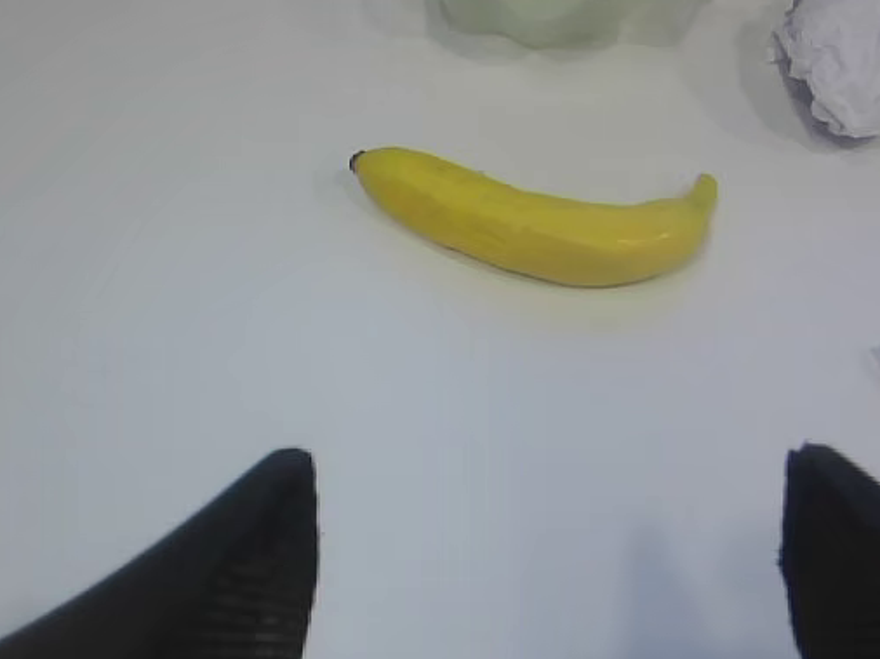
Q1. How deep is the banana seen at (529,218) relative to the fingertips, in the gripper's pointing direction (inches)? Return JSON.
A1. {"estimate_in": 11.7}

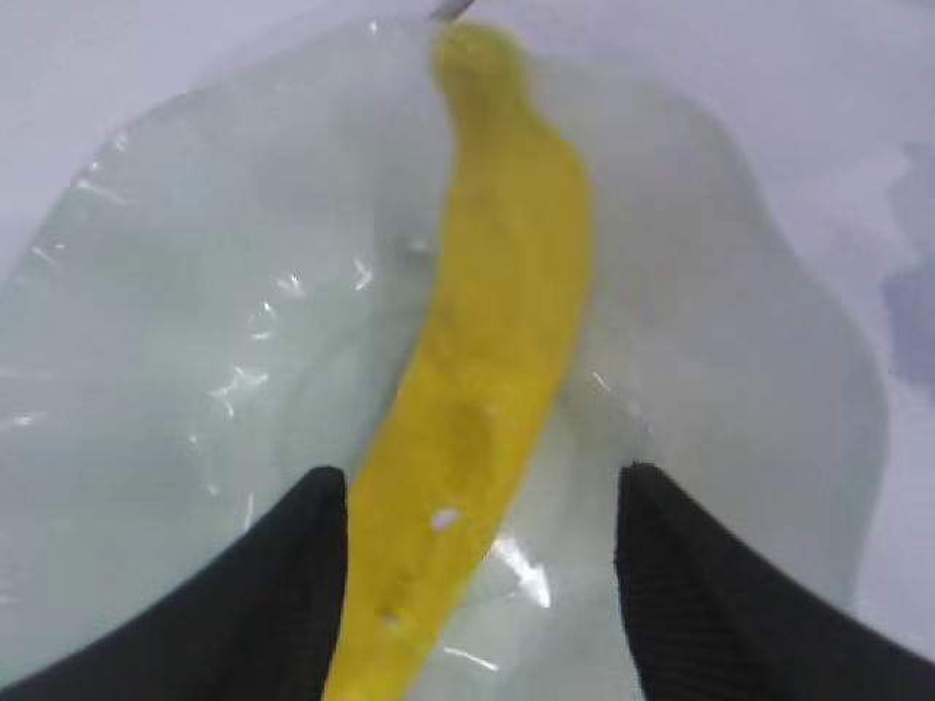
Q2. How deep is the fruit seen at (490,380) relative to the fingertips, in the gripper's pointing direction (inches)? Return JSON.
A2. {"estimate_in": 2.3}

